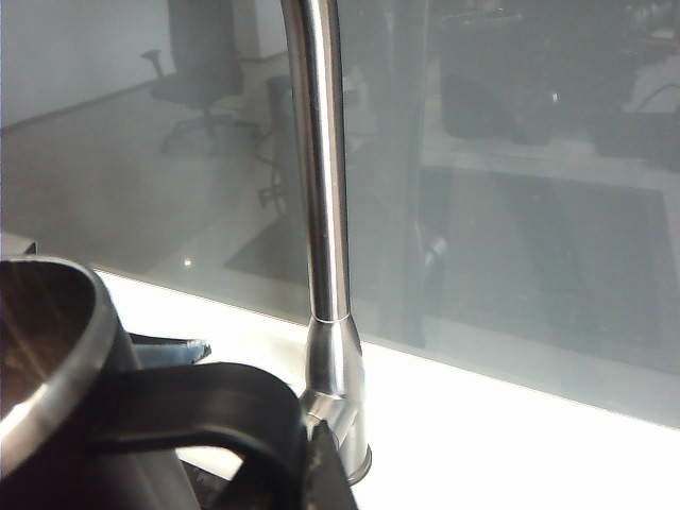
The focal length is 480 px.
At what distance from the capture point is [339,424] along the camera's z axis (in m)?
0.305

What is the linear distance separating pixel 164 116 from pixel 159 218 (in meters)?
0.097

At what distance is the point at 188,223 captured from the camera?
16.12 inches

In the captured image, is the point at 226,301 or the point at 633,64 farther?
the point at 226,301

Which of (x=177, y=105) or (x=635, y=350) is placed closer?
(x=635, y=350)

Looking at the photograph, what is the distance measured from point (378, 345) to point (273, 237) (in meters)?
0.122

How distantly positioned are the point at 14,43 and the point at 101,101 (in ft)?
0.296

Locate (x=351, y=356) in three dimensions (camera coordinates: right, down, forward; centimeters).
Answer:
(0.3, 6.6, 31.0)

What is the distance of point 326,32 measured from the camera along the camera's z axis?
0.204m

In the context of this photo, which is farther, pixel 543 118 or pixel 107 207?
pixel 107 207

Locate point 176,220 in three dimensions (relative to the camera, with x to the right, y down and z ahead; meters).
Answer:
(-0.145, -0.028, 0.414)

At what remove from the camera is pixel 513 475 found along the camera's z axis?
13.92 inches

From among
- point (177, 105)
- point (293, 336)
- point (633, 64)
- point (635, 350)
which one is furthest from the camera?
point (293, 336)

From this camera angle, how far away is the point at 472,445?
37.1 cm

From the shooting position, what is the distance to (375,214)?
1.081ft

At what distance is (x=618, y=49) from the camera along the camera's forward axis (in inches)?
9.06

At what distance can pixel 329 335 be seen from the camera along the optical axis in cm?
29.7

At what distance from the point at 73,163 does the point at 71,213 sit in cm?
6.1

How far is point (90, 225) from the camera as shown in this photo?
0.468 m

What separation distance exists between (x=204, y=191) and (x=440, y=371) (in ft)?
0.761

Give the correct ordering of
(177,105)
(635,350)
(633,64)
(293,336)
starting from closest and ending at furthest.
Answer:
(633,64) → (635,350) → (177,105) → (293,336)

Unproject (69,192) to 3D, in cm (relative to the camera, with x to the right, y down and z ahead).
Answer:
(-25.9, -5.7, 45.6)

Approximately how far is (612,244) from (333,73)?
18.5 centimetres
